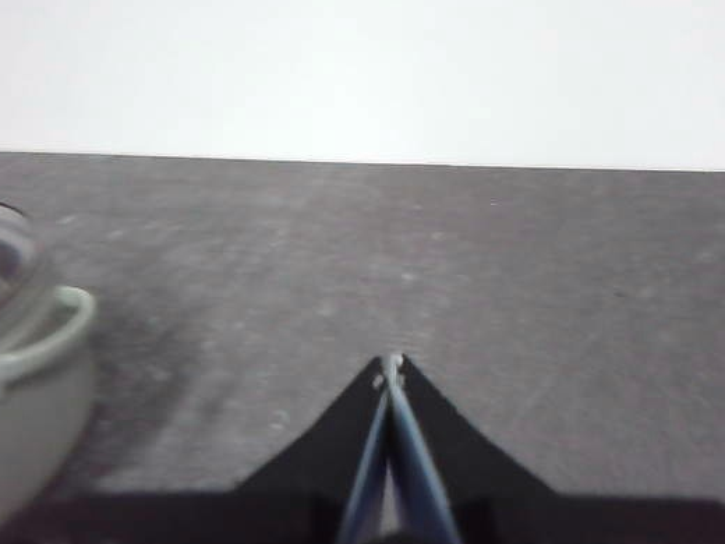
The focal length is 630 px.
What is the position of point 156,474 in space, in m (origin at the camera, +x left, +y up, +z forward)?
(0.128, -0.126, 0.404)

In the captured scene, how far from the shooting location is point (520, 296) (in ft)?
1.779

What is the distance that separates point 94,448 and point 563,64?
2.035 feet

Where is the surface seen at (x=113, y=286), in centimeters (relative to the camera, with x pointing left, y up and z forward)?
(23.2, -1.3, 60.2)

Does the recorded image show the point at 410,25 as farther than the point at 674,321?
Yes

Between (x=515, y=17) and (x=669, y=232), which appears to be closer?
(x=669, y=232)

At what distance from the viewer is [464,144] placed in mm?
799

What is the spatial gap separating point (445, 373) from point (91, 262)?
38.7 centimetres

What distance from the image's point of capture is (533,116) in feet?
2.494

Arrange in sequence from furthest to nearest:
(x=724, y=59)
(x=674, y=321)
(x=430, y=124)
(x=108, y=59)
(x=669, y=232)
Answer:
(x=108, y=59) > (x=430, y=124) > (x=724, y=59) > (x=669, y=232) > (x=674, y=321)

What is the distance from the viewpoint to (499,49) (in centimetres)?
72.9

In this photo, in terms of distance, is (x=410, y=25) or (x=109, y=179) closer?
(x=410, y=25)

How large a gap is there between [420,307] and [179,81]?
510 millimetres

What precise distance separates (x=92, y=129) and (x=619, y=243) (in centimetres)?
72.6

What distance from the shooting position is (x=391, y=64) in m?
0.769

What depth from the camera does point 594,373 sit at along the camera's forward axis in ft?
1.484

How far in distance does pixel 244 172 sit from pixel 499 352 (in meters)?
0.478

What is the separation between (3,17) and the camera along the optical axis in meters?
0.848

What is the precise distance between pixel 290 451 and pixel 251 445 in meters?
0.346

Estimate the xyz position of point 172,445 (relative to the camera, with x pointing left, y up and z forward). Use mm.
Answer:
(125, -114, 425)

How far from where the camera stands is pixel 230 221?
0.708 m

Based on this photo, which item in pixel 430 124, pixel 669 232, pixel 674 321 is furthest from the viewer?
pixel 430 124

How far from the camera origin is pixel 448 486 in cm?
8.1
